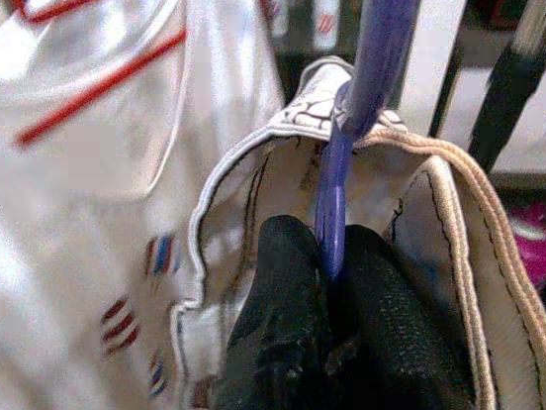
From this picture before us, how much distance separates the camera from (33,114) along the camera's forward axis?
237mm

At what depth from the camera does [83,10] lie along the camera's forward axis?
25.1 centimetres

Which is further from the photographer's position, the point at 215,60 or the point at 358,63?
the point at 215,60

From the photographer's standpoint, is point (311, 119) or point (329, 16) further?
point (329, 16)

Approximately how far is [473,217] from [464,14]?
67.9 cm

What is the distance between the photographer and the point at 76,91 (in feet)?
0.821

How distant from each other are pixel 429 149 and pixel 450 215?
0.57 inches

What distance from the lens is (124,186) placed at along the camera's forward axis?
11.72 inches

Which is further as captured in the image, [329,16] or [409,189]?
[329,16]

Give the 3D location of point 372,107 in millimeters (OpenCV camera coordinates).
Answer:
(16, -16, 65)

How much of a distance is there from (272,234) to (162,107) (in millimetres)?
260

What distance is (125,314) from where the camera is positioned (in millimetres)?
323

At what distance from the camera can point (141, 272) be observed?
334mm

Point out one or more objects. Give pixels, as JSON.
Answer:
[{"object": "blue hanger", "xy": [333, 195]}]

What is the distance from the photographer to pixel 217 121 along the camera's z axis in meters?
0.366

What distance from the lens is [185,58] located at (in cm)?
31.6

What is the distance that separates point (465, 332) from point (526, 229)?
92.3 cm

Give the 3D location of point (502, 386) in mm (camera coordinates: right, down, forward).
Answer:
(47, 37, 79)
